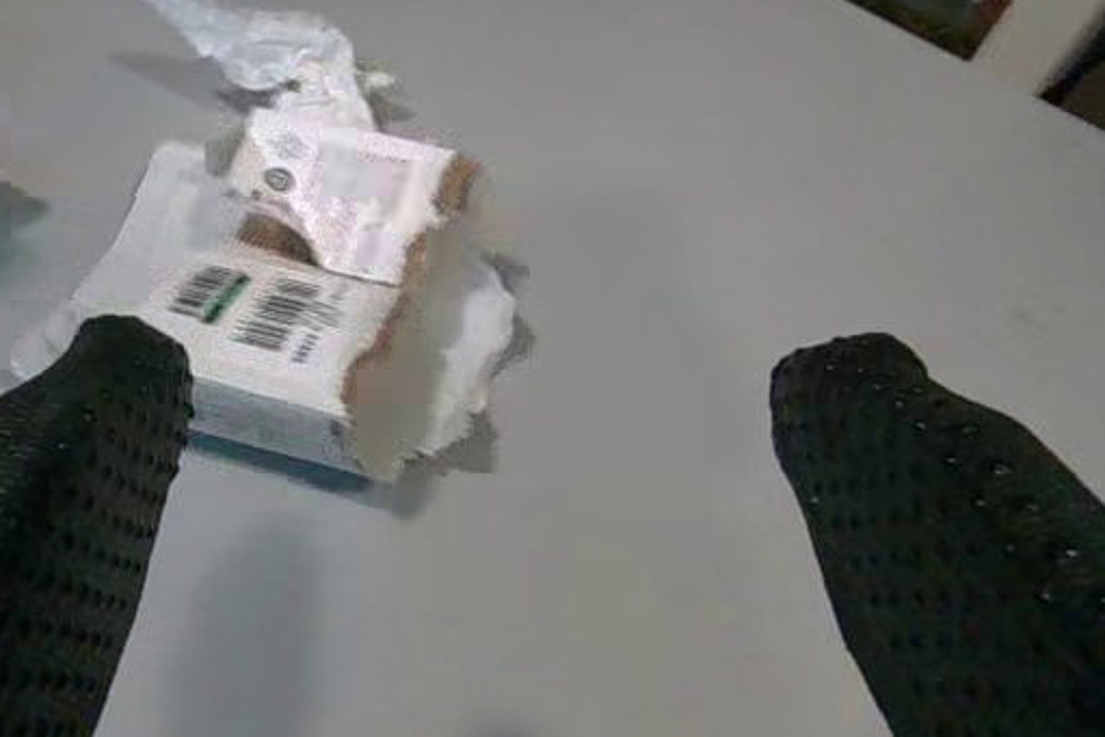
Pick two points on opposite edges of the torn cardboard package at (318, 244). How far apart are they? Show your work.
Physical span ≈ 12.1 cm
Edge pixels: (138, 187), (513, 306)
Span in the image = √((513 - 138)² + (306 - 187)²) = 393 px
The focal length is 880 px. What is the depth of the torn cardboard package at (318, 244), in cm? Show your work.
Depth = focal length · physical span / span in the image = 880 · 12.1 / 393 = 27.1 cm
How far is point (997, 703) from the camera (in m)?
0.064
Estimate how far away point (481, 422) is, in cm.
22.7
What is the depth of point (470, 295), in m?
0.254
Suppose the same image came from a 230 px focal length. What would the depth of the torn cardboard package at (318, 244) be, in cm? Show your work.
Depth = focal length · physical span / span in the image = 230 · 12.1 / 393 = 7.1 cm
